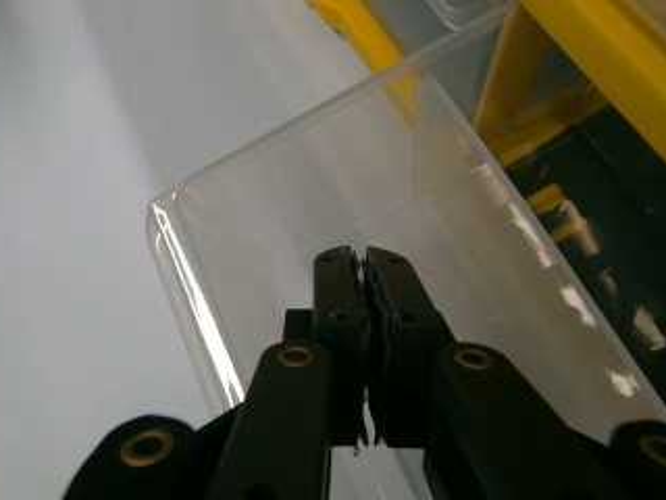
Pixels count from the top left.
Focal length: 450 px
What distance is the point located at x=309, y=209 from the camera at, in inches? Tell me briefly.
About 8.4 in.
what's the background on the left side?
a plain pale grey-white surface
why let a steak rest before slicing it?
Resting helps it hold on to more of its juices when you cut it.
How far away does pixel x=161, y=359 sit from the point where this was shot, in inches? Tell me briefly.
8.0 in or so.
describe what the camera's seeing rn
A black two-fingered gripper is held over a clear plastic bin or drawer, with its fingers close together. Yellow framing and a dark area with some reflections are on the right, and a plain pale surface is on the left.
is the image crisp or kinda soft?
It's a bit soft and grainy, with some bright glare on the plastic.
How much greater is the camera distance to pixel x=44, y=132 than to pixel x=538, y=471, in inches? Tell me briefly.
by 7.9 in
